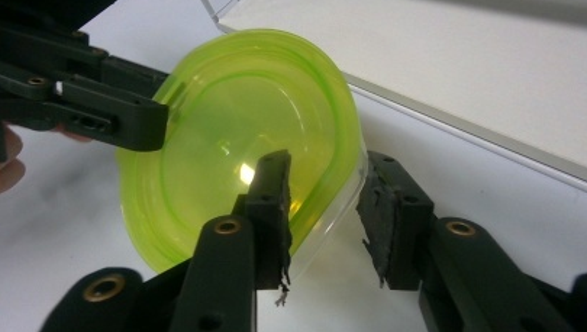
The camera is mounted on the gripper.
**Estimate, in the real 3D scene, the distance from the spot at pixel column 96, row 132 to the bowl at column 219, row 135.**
I'd say 4.3 centimeters.

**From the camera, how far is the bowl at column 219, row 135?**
Roughly 12.9 centimeters.

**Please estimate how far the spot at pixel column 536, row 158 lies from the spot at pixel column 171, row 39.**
The distance is about 30.7 centimeters.

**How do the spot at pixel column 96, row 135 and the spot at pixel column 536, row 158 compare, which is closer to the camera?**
the spot at pixel column 96, row 135

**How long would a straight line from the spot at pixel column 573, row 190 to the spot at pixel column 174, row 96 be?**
Roughly 17.9 centimeters.

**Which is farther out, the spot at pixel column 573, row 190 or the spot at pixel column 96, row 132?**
Probably the spot at pixel column 573, row 190.

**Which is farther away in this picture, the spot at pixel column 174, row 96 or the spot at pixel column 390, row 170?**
That's the spot at pixel column 174, row 96.

